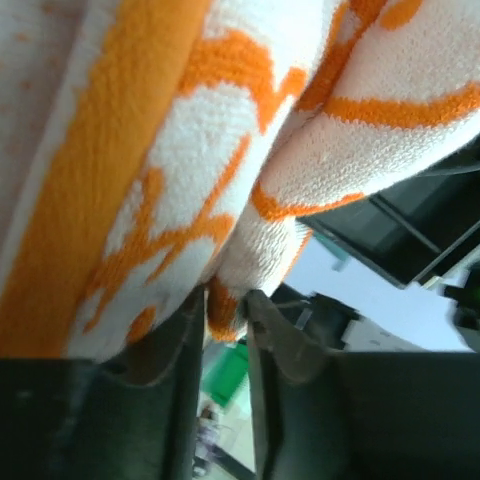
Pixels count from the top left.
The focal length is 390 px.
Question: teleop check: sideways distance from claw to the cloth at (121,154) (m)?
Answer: Roughly 0.018 meters left for the cloth at (121,154).

